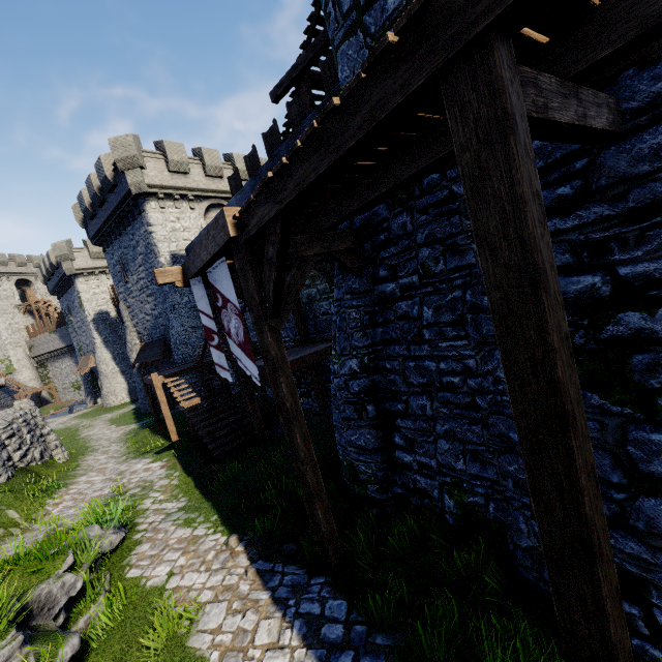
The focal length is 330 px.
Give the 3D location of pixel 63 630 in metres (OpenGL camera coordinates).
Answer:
(-3.96, -4.44, -4.90)

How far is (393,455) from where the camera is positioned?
6152 mm

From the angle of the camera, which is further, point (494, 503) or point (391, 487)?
point (391, 487)

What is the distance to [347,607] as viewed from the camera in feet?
15.6

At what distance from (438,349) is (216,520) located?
253 inches

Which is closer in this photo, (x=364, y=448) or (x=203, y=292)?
(x=364, y=448)

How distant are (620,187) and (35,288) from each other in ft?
230

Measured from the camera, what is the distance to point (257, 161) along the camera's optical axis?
1448cm

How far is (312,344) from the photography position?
12.4 meters

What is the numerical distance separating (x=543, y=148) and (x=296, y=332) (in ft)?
39.4

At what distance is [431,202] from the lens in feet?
16.6

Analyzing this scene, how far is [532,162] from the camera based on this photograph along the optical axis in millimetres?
1917

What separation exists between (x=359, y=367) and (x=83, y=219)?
29.4 m

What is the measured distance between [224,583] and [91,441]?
21.1 metres

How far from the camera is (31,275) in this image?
5197cm

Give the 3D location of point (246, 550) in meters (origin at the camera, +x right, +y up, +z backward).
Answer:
(-1.59, -4.15, -6.24)

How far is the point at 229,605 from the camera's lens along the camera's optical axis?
5.20 m

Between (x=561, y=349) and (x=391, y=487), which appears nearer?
(x=561, y=349)

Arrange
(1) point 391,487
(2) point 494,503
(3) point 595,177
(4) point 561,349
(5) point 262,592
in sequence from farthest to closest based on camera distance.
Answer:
1. (1) point 391,487
2. (5) point 262,592
3. (2) point 494,503
4. (3) point 595,177
5. (4) point 561,349

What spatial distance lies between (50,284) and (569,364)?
50.5 meters

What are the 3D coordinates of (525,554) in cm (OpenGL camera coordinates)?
(261, -300, -443)

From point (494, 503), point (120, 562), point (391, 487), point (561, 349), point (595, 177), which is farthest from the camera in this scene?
point (120, 562)

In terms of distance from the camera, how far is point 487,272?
2088mm
